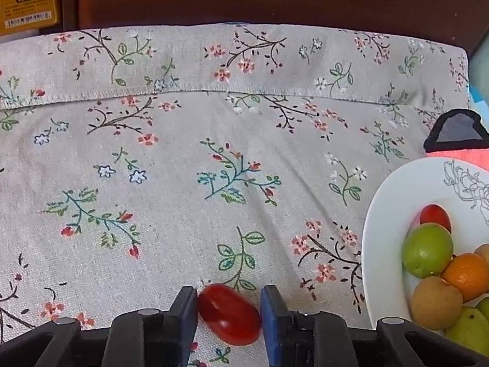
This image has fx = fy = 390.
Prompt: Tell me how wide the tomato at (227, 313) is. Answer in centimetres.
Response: 2 centimeters

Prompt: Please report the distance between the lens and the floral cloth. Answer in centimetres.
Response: 20 centimeters

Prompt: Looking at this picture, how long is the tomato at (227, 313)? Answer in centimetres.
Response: 3 centimeters

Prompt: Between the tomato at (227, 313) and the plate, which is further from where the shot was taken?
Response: the plate

